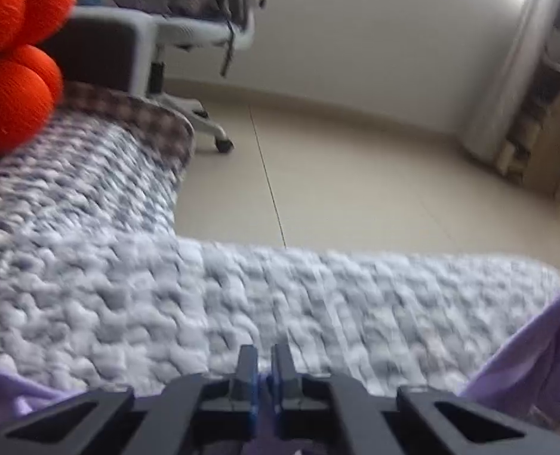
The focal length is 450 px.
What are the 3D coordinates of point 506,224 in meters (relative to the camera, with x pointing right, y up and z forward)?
(0.923, 0.022, 1.657)

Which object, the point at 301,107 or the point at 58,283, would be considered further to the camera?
the point at 301,107

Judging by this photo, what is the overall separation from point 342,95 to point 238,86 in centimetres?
52.8

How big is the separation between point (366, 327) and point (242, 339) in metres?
0.090

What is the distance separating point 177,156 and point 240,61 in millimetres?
1587

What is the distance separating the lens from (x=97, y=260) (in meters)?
0.282

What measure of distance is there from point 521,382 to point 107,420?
0.235 metres

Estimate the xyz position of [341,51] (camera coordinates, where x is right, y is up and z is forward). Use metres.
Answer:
(0.311, 0.876, 2.089)

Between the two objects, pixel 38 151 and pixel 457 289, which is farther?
pixel 38 151

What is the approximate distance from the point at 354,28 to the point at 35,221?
2.049m

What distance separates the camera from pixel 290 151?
1.748m

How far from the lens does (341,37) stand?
6.737ft

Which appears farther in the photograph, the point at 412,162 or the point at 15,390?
the point at 412,162

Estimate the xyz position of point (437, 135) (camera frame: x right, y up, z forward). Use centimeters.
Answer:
(88.4, 52.1, 236.3)

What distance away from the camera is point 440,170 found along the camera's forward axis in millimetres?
2014

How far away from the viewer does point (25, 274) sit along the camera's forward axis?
0.837ft

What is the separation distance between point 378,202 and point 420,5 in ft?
3.951

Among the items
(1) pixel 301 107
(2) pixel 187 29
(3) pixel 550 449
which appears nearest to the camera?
(3) pixel 550 449

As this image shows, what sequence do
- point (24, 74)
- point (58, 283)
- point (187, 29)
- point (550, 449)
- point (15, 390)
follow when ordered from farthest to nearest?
1. point (187, 29)
2. point (24, 74)
3. point (58, 283)
4. point (15, 390)
5. point (550, 449)

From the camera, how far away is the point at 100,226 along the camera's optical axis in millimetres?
389

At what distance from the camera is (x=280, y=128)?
195.0 cm

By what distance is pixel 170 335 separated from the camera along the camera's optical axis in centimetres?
24.4

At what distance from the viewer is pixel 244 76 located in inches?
82.70
